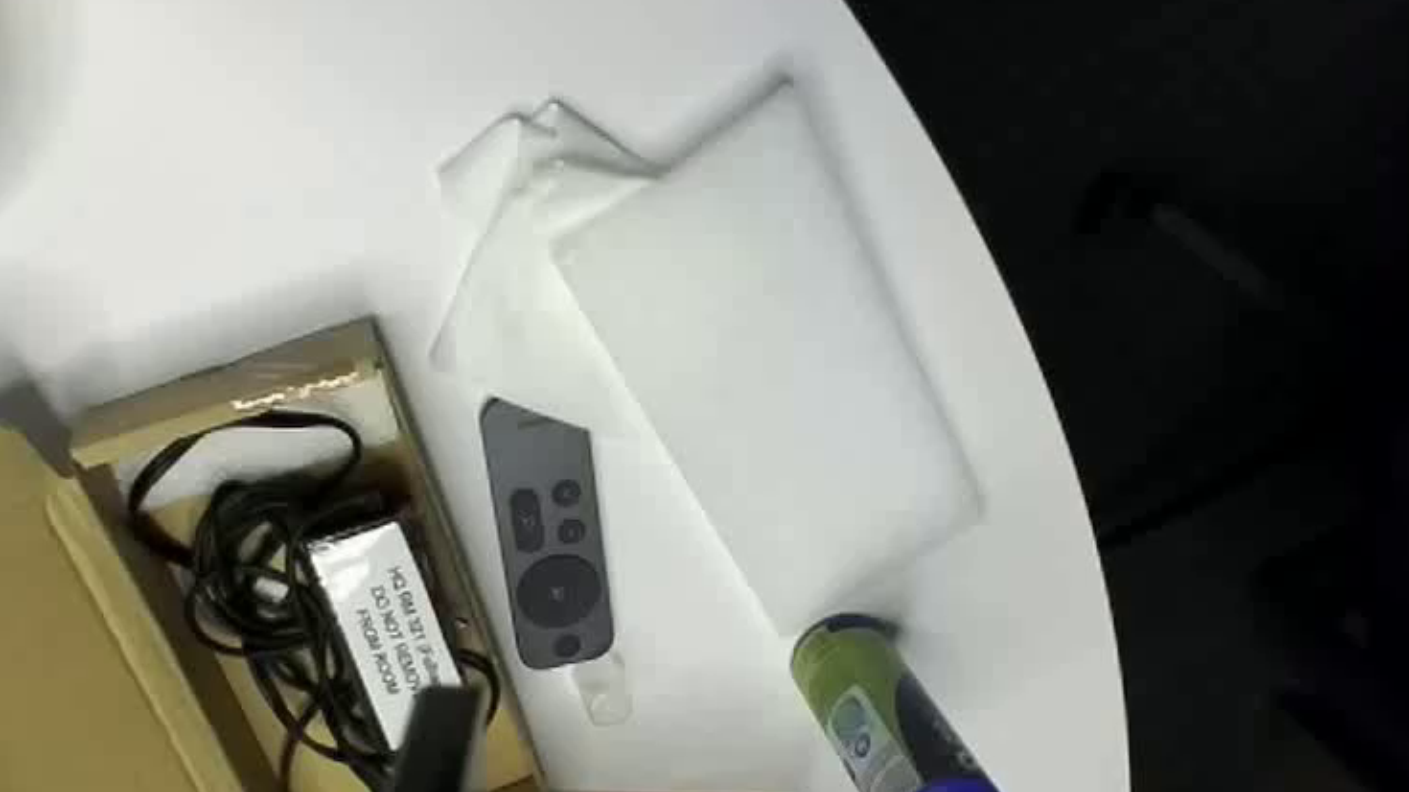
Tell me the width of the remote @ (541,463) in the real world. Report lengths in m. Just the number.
0.045

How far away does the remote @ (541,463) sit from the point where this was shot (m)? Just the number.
0.611

